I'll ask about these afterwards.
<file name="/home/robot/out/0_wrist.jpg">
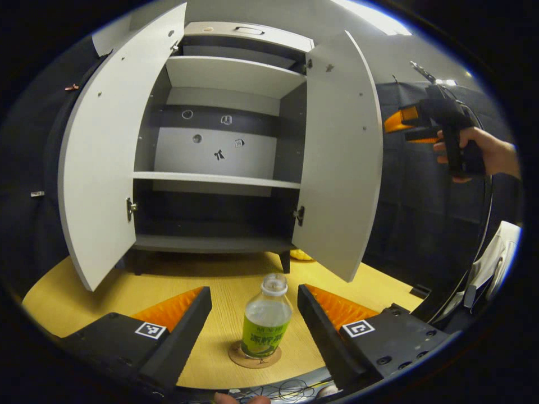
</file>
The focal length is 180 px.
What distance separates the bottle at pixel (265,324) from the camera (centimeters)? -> approximately 17.2cm
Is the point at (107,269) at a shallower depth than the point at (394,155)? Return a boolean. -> true
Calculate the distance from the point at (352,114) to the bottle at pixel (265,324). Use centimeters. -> approximately 45.5cm
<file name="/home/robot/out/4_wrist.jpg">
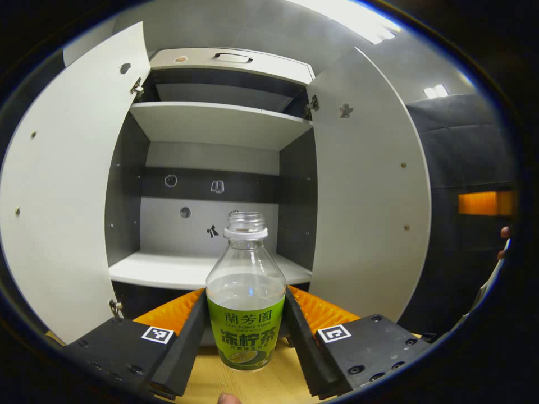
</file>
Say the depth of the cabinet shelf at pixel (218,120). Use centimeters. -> approximately 43.7cm
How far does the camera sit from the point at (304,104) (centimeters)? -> approximately 47.8cm
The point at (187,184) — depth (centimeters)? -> approximately 55.3cm
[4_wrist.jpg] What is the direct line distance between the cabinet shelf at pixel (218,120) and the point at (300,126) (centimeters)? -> approximately 23.6cm
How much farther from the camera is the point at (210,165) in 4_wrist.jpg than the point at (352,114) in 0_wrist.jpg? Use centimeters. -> 26.6cm
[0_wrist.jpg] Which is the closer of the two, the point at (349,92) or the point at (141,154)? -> the point at (349,92)
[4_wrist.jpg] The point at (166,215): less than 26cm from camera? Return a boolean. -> false
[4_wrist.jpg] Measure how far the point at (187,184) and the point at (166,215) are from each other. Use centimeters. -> approximately 13.9cm
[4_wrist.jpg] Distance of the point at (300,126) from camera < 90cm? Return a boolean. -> true
